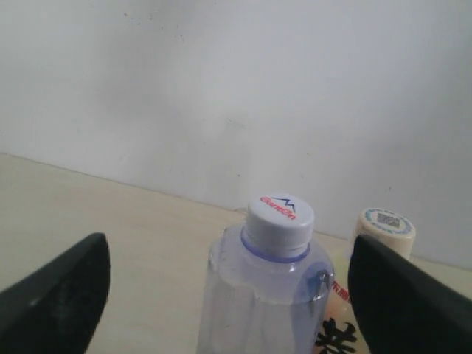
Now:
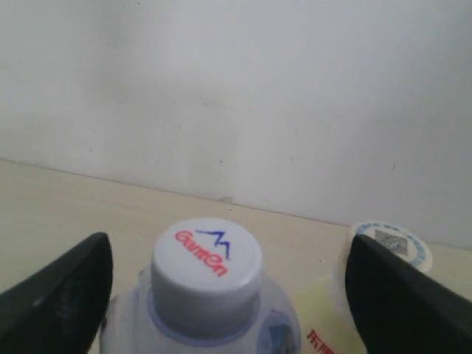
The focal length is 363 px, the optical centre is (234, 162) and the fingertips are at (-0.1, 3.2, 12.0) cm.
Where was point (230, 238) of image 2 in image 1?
[294, 202]
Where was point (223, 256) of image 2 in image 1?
[291, 210]
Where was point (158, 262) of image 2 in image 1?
[254, 211]
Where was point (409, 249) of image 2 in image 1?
[400, 225]
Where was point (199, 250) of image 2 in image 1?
[276, 206]
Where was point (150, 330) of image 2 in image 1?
[243, 254]
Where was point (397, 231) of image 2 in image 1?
[393, 214]
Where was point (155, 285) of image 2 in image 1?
[251, 224]
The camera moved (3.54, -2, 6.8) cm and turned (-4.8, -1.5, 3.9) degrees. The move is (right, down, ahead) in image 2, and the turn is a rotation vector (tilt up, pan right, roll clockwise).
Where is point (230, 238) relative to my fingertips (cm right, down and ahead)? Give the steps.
Same point in image 1: (294, 202)
Lens distortion: small
Corrected for the turn = (294, 202) rotated by (4.8, 1.5, -3.9) degrees = (305, 167)
Disparity in x = 305 - 230 = 75 px
Pixels from centre = 305 - 234 = 71 px
Depth = (focal length · move right - pixels from centre · move ahead) / disparity = (363 · 3.54 - 71 · 6.8) / 75 = (1285.02 - 482.8) / 75 = 802.22 / 75 = 10.7 cm
Right of the camera = (x - centre x) · depth / focal length = (230 - 234) · 10.7 / 363 = -0.1 cm
Down from the camera = (y - centre y) · depth / focal length = (238 - 162) · 10.7 / 363 = 2.2 cm
Offset = (right, down, depth) - fingertips = (-0.1, 2.2, 10.7) - (-0.1, 3.2, 12.0) = (0.0, -1.0, -1.3) cm
Would closing now pinch that exact spot? maybe
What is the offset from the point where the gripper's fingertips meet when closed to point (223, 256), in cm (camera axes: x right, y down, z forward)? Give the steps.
Same point in image 1: (291, 210)
Lens distortion: small
Corrected for the turn = (291, 210) rotated by (4.8, 1.5, -3.9) degrees = (302, 175)
Disparity in y = 175 - 256 = -81 px
Pixels from centre = 175 - 162 = 13 px
Depth = (focal length · move down - pixels from centre · move ahead) / disparity = (363 · (-2) - 13 · 6.8) / (-81) = (-726 - 88.4) / (-81) = -814.4 / (-81) = 10.1 cm
Right of the camera = (x - centre x) · depth / focal length = (223 - 234) · 10.1 / 363 = -0.3 cm
Down from the camera = (y - centre y) · depth / focal length = (256 - 162) · 10.1 / 363 = 2.6 cm
Offset = (right, down, depth) - fingertips = (-0.3, 2.6, 10.1) - (-0.1, 3.2, 12.0) = (-0.2, -0.6, -1.9) cm
Would closing now pinch that exact spot? maybe
